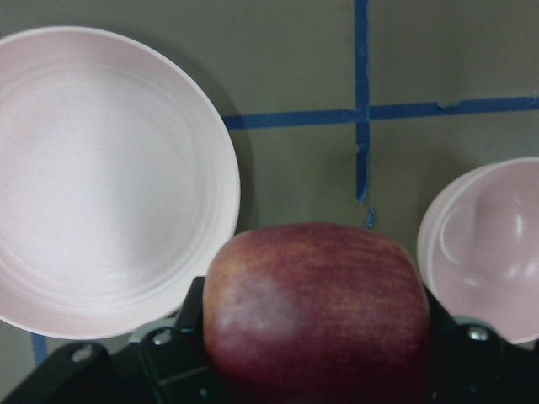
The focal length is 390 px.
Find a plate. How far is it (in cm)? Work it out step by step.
Location: (104, 177)
Edge pixels: (120, 35), (120, 334)
Apparent size = 334 - 35 = 299 px
Actual size ≈ 19.2 cm
Depth = focal length × actual size / apparent size = 390 × 19.2 / 299 = 25.0 cm
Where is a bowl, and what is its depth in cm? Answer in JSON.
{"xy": [488, 249], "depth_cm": 30.2}
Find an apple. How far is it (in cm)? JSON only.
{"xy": [317, 306], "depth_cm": 11.3}
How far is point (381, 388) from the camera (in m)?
0.112
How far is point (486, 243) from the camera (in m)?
0.301
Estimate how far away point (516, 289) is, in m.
0.292
